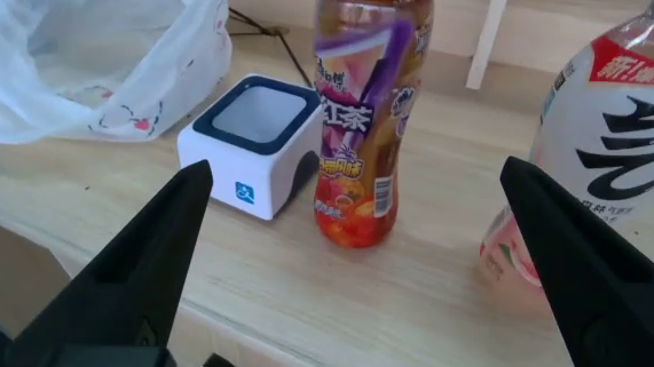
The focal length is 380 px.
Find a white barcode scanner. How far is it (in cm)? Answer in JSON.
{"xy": [253, 149], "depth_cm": 29.9}
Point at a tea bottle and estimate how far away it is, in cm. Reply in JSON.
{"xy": [367, 106], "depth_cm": 20.6}
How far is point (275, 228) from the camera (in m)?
0.319
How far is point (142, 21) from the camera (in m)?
0.582
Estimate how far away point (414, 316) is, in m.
0.263
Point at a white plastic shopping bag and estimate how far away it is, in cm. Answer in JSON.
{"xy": [93, 49], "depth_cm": 57.1}
